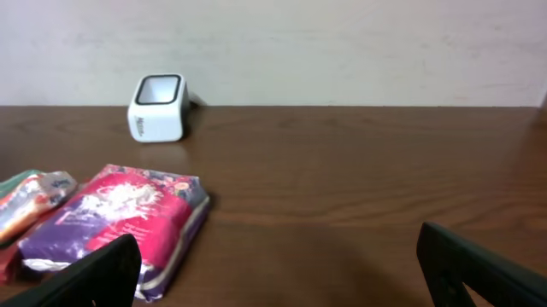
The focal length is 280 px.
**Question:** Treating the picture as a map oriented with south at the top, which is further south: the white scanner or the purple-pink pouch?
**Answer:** the white scanner

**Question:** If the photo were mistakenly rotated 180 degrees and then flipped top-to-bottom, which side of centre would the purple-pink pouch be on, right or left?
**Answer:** right

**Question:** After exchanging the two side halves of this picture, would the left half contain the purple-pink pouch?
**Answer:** no

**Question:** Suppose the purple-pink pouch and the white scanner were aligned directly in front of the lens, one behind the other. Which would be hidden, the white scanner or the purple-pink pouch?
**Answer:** the white scanner

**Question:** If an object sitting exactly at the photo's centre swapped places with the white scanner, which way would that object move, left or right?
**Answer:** left

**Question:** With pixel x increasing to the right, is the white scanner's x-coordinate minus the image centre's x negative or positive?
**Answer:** negative

